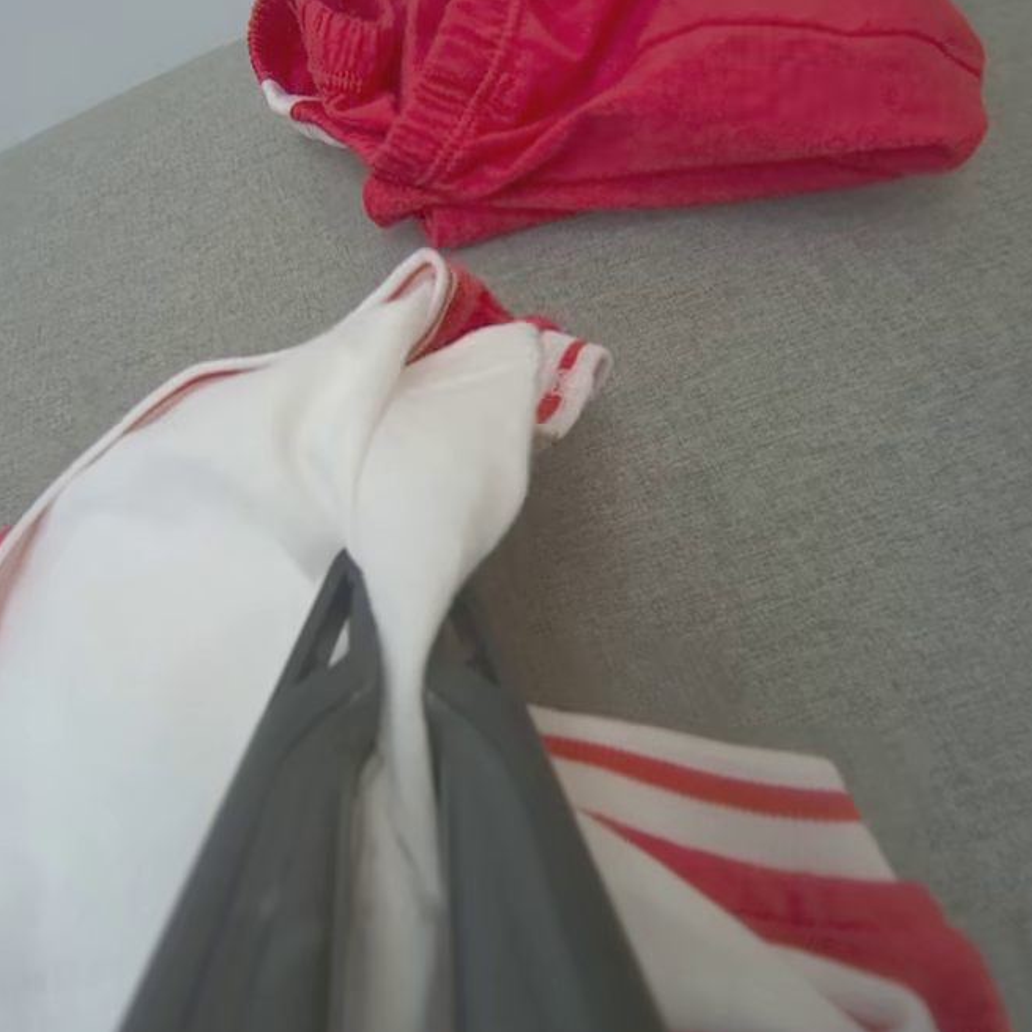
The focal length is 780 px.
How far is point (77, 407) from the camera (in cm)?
22.7
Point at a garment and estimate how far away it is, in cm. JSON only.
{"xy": [618, 63], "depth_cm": 17.5}
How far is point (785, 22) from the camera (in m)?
0.16
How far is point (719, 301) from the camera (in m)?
0.18
